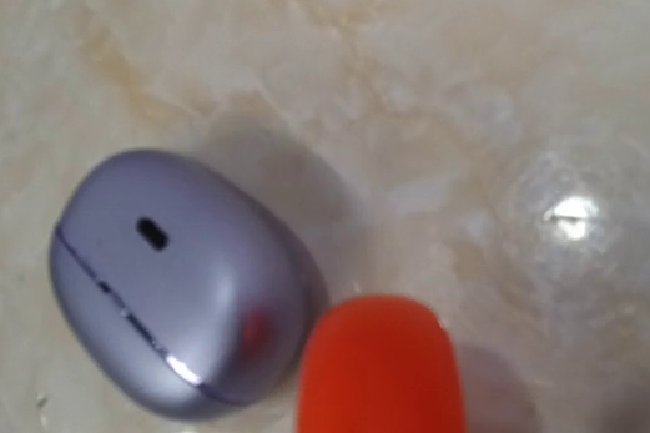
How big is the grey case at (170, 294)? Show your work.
Actual size: about 4.6 cm
Edges: (109, 376), (246, 194)
Size in pixels = sqrt((246 - 109)^2 + (376 - 194)^2) = 228 px
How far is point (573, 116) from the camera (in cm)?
12.2
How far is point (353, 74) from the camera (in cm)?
14.3
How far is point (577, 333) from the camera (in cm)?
11.1
